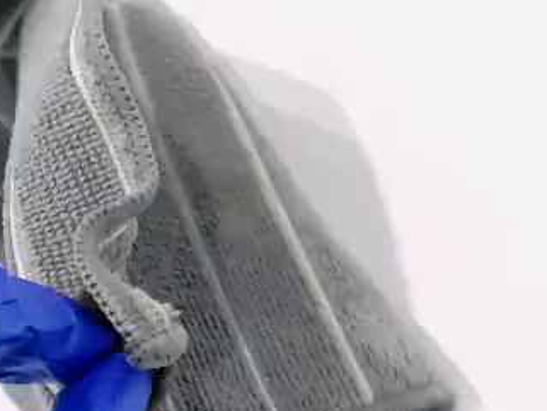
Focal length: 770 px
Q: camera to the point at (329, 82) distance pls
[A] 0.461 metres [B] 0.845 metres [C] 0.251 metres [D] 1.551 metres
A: [C] 0.251 metres
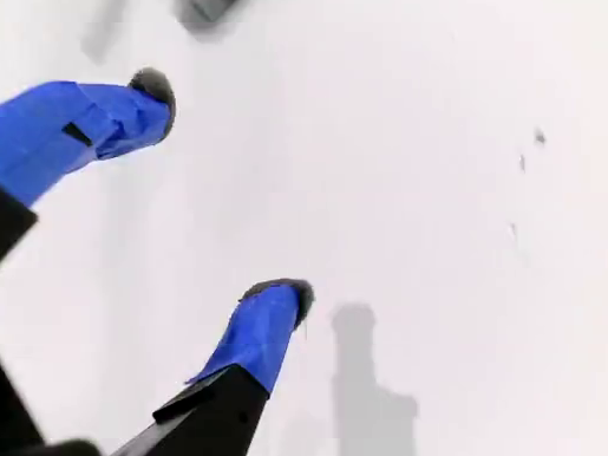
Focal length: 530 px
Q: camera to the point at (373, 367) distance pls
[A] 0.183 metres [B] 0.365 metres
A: [A] 0.183 metres
